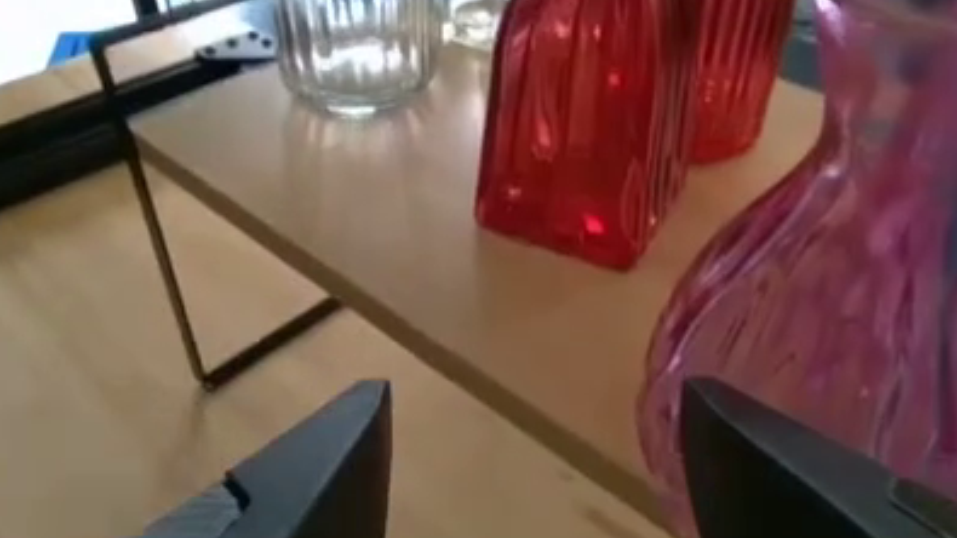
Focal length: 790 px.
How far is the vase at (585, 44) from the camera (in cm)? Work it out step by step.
True size ≈ 5.0 cm
Edge pixels: (501, 34), (688, 58)
Size in pixels = √((688 - 501)² + (58 - 34)²) = 189 px
Distance = focal length × true size / size in pixels = 790 × 5.0 / 189 = 20.9 cm
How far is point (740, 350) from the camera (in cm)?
14.6
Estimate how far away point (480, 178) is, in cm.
23.3
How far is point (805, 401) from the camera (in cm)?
13.8
